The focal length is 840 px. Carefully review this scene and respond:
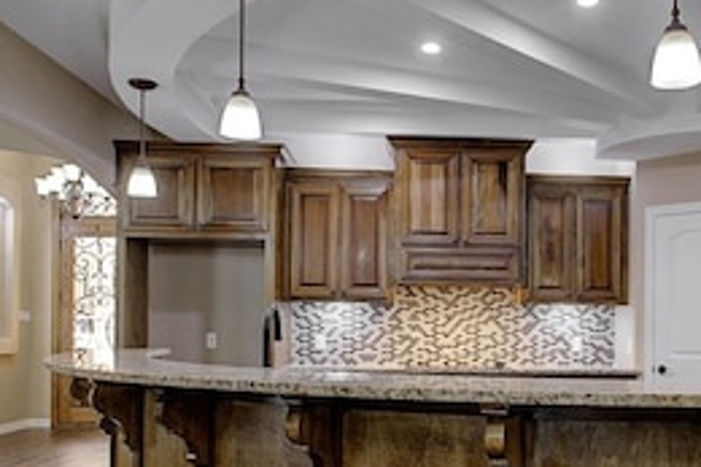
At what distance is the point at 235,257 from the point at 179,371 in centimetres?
445

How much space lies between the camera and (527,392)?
1.90 m

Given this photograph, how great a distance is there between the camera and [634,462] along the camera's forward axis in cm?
197

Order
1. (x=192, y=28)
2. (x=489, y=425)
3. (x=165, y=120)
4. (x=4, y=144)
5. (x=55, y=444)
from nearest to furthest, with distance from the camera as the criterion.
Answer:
1. (x=489, y=425)
2. (x=192, y=28)
3. (x=165, y=120)
4. (x=4, y=144)
5. (x=55, y=444)

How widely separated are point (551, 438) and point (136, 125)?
5.22 metres

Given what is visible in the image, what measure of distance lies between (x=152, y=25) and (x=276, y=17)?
0.86 metres

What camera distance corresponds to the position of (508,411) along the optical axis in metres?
2.01

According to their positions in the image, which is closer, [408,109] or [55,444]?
[408,109]

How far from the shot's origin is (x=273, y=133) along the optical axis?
6893 mm

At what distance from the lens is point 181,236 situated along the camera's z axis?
655cm

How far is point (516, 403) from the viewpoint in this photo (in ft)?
6.31

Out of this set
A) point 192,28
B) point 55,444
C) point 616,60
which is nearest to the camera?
point 192,28

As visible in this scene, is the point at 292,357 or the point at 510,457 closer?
the point at 510,457

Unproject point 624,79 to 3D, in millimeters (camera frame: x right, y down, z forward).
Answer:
(1696, -943, 5070)

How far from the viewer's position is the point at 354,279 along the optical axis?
260 inches

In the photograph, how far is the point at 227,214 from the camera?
652 centimetres

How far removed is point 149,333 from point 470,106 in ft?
10.3

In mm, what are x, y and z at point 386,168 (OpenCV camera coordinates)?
(324, -496, 6762)

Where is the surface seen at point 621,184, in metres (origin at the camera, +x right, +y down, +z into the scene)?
(2.18, -0.39, 6.51)

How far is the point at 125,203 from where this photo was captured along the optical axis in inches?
262

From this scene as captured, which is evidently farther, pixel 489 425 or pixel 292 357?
pixel 292 357

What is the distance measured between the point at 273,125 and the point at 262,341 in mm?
1685

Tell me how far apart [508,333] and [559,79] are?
229cm
